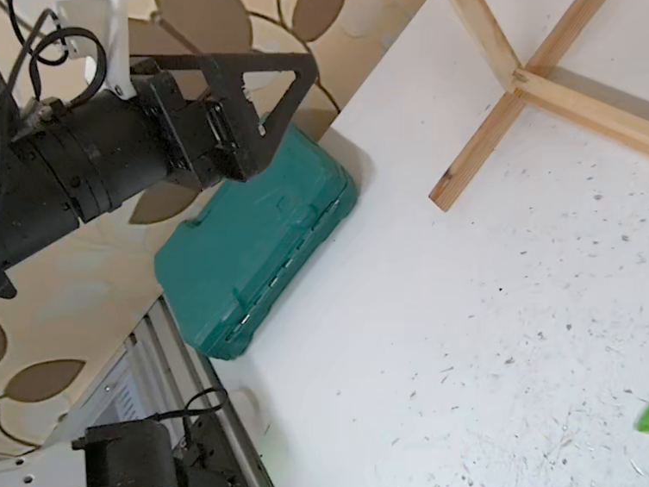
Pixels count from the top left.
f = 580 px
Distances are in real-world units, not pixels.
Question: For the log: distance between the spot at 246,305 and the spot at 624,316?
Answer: ~39.3 cm

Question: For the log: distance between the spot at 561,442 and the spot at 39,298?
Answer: ~63.1 cm

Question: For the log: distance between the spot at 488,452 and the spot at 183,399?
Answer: ~39.5 cm

